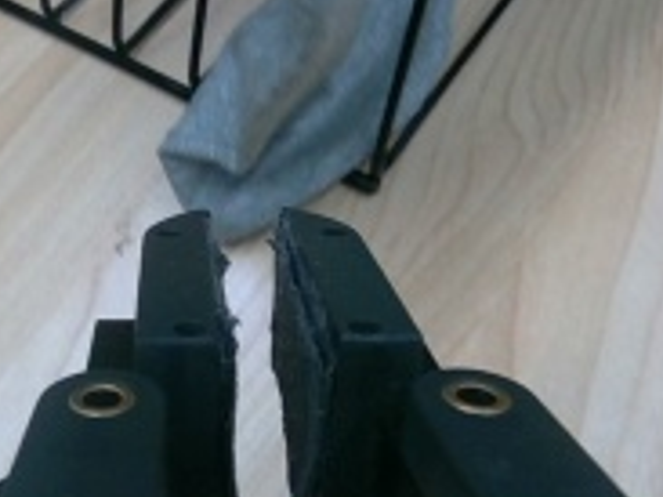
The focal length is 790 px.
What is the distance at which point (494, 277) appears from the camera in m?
0.213

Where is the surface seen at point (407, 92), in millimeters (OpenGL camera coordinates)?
(21, 45, -240)

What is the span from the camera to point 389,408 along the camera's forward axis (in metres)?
0.083

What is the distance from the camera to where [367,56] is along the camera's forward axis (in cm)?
24.1

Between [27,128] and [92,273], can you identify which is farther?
[27,128]

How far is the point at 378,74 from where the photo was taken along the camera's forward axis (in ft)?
0.784

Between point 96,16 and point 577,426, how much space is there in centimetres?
19.4

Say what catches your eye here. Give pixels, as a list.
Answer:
- grey cloth [306, 56]

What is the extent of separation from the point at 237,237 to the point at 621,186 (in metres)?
0.102

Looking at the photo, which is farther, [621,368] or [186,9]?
[186,9]

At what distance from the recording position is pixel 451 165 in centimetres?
22.9

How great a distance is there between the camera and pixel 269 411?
196 mm

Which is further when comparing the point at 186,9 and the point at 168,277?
the point at 186,9

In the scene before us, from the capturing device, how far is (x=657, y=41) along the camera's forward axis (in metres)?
0.247

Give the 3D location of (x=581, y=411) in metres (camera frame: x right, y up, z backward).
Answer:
(0.057, -0.039, -0.196)

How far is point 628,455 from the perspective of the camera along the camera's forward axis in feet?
0.627

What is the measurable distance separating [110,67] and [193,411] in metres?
0.196
